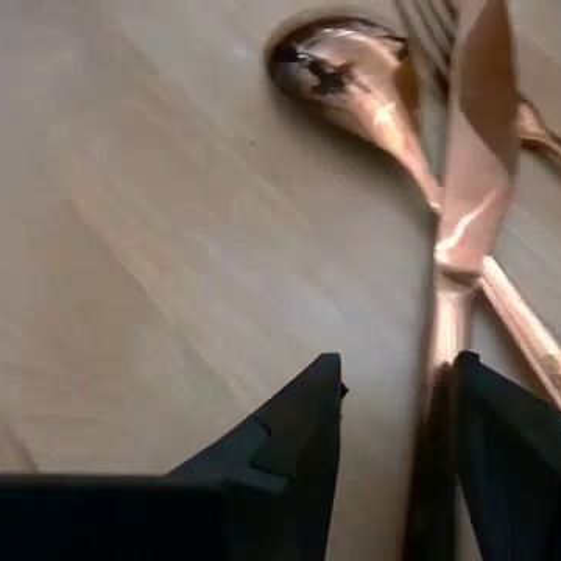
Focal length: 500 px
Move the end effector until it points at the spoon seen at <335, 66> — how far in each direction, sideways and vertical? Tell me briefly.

Adjust 1.4 cm left and 6.4 cm up.

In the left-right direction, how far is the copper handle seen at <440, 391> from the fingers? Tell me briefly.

Probably 1.2 cm right.

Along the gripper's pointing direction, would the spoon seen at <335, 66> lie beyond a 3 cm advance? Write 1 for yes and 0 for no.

1

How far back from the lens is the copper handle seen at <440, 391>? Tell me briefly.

Close to 12.4 cm.

